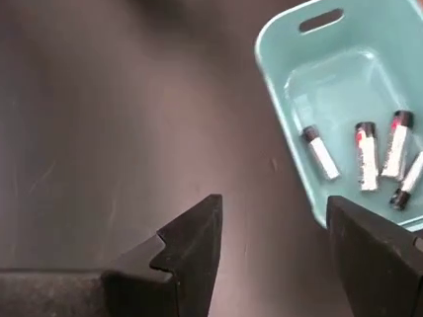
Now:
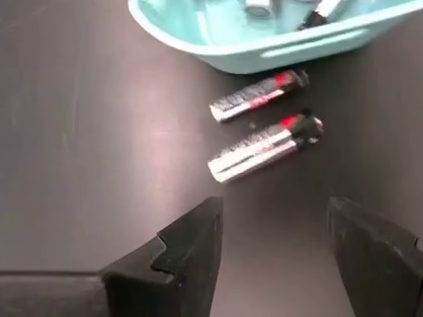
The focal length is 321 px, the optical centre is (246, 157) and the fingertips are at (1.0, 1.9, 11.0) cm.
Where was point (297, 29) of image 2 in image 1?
[391, 201]
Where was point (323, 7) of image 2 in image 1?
[405, 184]
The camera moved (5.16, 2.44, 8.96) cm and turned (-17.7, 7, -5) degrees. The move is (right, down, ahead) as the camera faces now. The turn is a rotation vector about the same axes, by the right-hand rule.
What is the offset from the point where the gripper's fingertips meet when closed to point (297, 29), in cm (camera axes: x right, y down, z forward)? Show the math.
Same point in image 1: (391, 201)
Lens distortion: small
With the camera's turn undone = (391, 201) rotated by (17.7, -7, 5) degrees = (346, 112)
Parallax in y = 112 - 29 = 83 px
Pixels from centre = 112 - 157 = -45 px
Depth = (focal length · move down - pixels from centre · move ahead) / parallax = (321 · 2.44 - (-45) · 8.96) / 83 = (783.24 - (-403.2)) / 83 = 1186.44 / 83 = 14.3 cm
Right of the camera = (x - centre x) · depth / focal length = (297 - 246) · 14.3 / 321 = 2.3 cm
Down from the camera = (y - centre y) · depth / focal length = (29 - 157) · 14.3 / 321 = -5.7 cm
From the fingertips = (right, down, depth) - fingertips = (2.3, -5.7, 14.3) - (1.0, 1.9, 11.0) = (1.3, -7.6, 3.3) cm
Between the fingers? no
